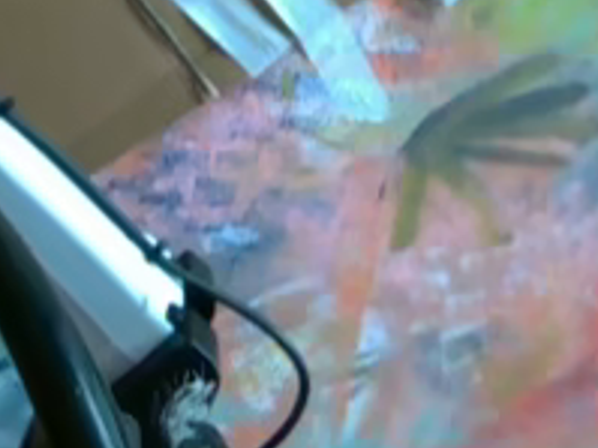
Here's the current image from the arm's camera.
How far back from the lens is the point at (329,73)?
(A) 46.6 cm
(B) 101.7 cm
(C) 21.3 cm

(B) 101.7 cm

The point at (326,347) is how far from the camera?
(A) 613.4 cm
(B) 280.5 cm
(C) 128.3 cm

(C) 128.3 cm

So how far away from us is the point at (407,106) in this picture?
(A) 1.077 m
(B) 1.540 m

(A) 1.077 m

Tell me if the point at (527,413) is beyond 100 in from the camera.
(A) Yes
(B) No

(B) No

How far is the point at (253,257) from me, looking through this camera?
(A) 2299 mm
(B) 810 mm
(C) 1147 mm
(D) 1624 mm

(C) 1147 mm

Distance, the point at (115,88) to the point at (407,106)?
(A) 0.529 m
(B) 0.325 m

(B) 0.325 m

